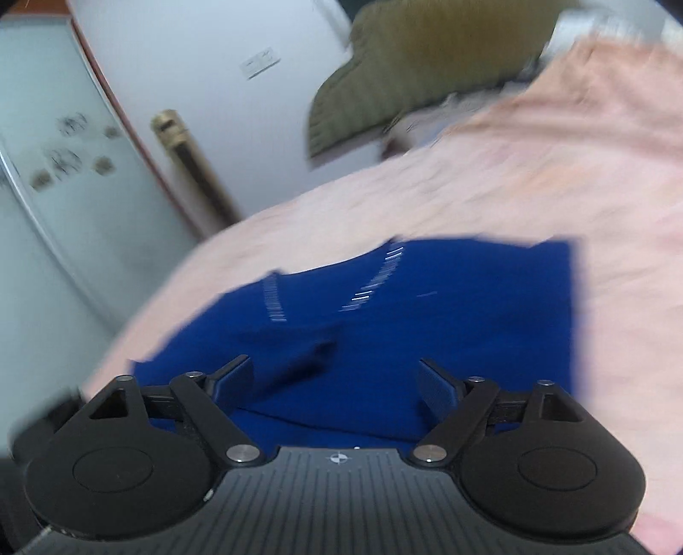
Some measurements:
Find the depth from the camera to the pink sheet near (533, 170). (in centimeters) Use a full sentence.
From the viewpoint of this photo, the pink sheet near (533, 170) is 31.4cm away.
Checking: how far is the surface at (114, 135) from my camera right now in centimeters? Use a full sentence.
The photo places the surface at (114, 135) at a depth of 115.3cm.
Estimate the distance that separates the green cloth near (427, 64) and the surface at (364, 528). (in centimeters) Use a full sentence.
Measured in 3D, the distance from the green cloth near (427, 64) to the surface at (364, 528) is 151.0cm.
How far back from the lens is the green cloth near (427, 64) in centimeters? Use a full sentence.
The distance from the camera to the green cloth near (427, 64) comes out to 110.0cm.
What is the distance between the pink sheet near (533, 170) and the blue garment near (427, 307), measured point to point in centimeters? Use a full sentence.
Going straight from the pink sheet near (533, 170) to the blue garment near (427, 307) covers 24.4cm.
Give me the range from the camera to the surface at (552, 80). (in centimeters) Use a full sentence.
The photo places the surface at (552, 80) at a depth of 45.3cm.
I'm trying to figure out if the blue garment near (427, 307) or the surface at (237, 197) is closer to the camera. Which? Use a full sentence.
Looking at the blue garment near (427, 307) and the surface at (237, 197), what sits nearer the lens is the blue garment near (427, 307).
